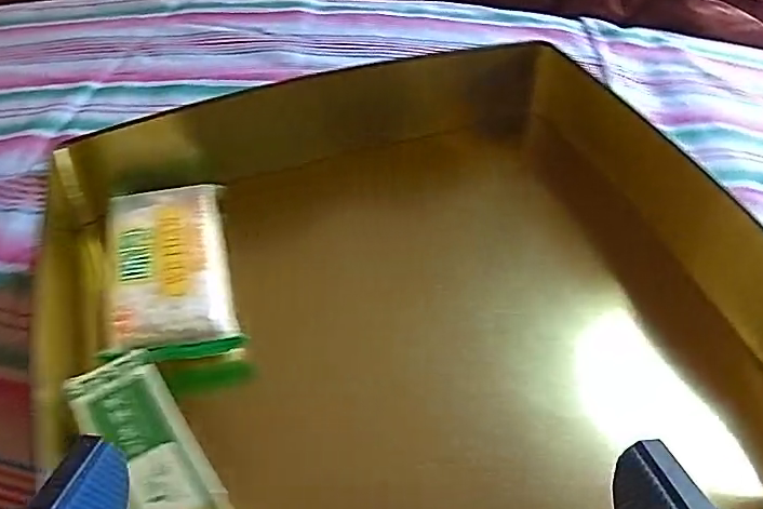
For my lab report, what is the width of the yellow-white snack packet located at x=169, y=268?
1: 3.2 in
2: 2.2 in
3: 4.8 in
4: 7.0 in
-> 2: 2.2 in
The yellow-white snack packet located at x=169, y=268 to the green-white box located at x=158, y=468, how far?
1: 1.1 in
2: 2.1 in
3: 4.1 in
-> 3: 4.1 in
How far is the gold tin tray located at x=720, y=257 from me, looking through this camera?
1: 6.2 in
2: 10.6 in
-> 2: 10.6 in
I want to know how far the yellow-white snack packet located at x=169, y=268 is from the camera.
1: 10.8 in
2: 5.2 in
3: 2.5 in
-> 1: 10.8 in
